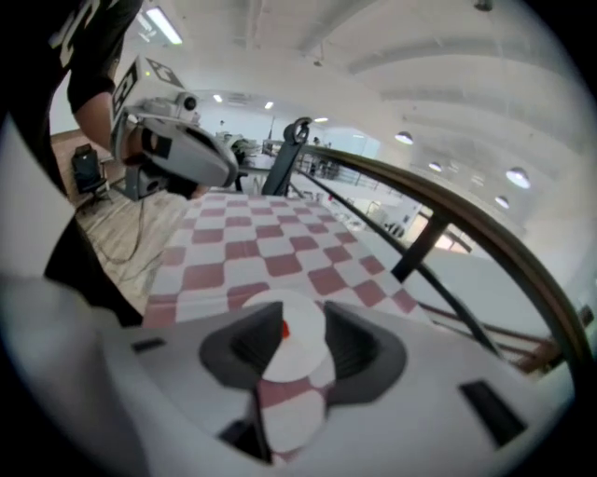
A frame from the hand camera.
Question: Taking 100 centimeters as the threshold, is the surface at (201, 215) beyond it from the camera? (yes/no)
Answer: No.

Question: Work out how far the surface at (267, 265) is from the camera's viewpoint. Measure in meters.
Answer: 0.320 meters.

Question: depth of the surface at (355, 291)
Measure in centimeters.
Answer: 31.1 centimeters.

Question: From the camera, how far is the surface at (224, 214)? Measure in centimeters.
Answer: 45.5 centimeters.

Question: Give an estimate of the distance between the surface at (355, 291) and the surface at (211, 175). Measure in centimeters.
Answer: 34.9 centimeters.

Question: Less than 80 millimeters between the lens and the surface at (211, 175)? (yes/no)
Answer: No.

